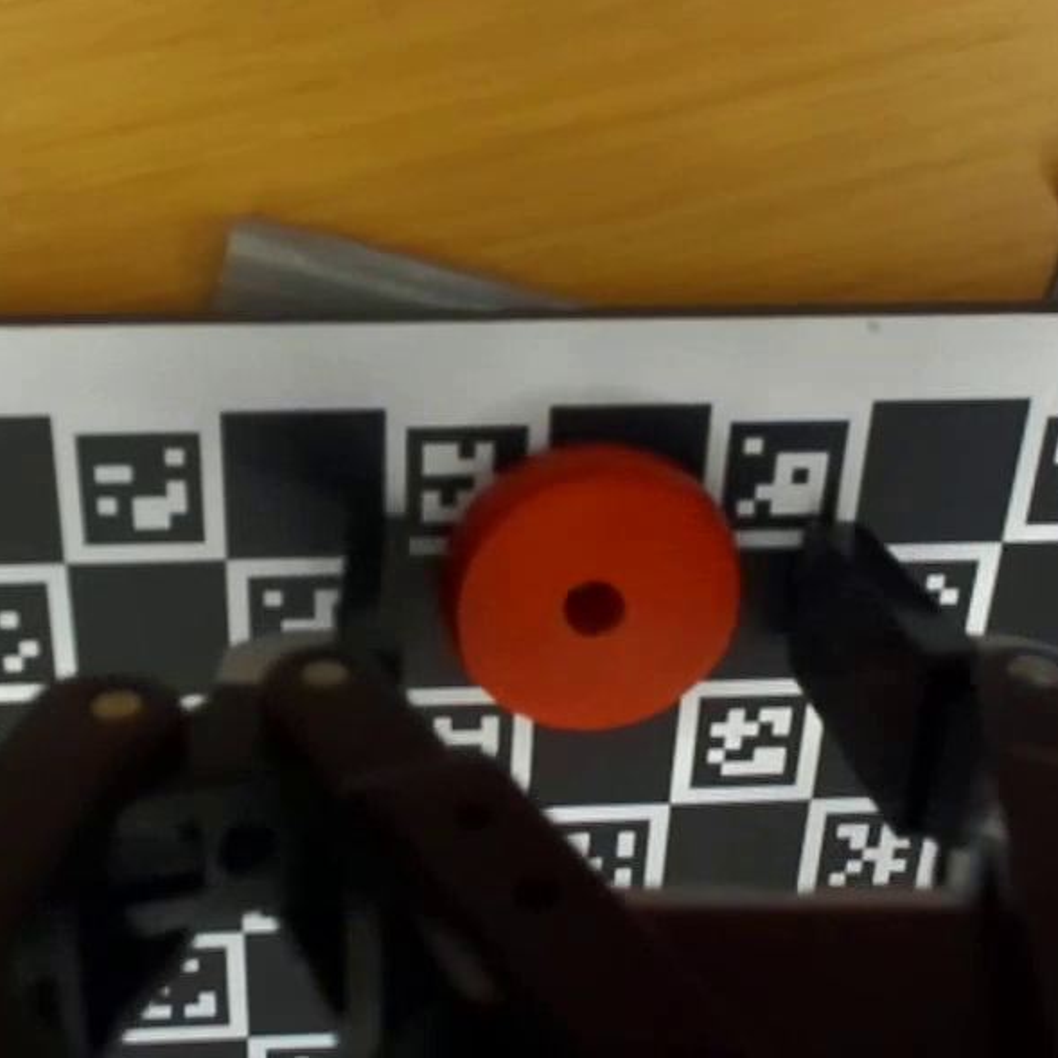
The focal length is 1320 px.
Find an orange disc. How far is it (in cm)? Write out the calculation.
Location: (593, 570)
Endpoints: (446, 588), (739, 588)
Apparent size = 739 - 446 = 293 px
Actual size ≈ 3.5 cm
Depth = focal length · actual size / apparent size = 1320 · 3.5 / 293 = 15.8 cm
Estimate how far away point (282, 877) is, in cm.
11.9
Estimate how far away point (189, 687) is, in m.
0.172
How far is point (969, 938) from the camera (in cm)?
9.3
